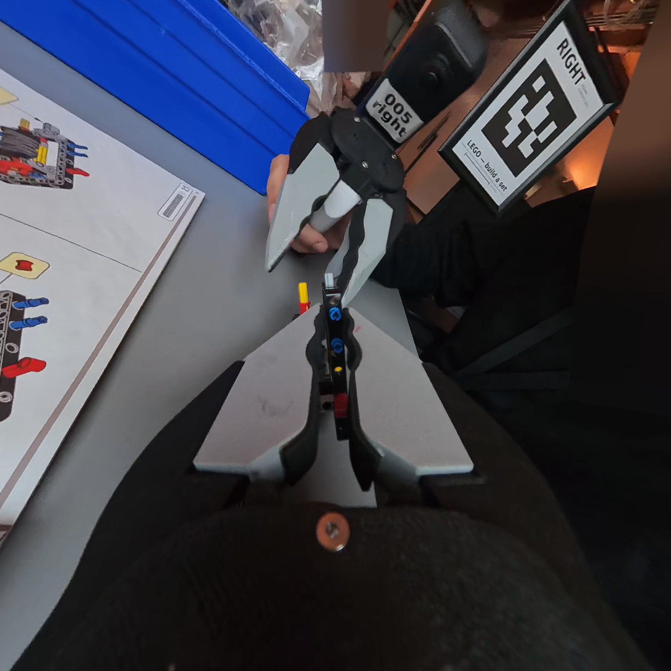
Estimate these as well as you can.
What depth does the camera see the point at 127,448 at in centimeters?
The z-distance from the camera to the point at 127,448 is 12.1 centimetres.
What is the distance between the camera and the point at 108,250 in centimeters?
Looking through the camera, the point at 108,250 is about 16.7 centimetres away.
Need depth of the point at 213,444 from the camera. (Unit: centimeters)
The point at 213,444 lies at roughly 6.9 centimetres from the camera.
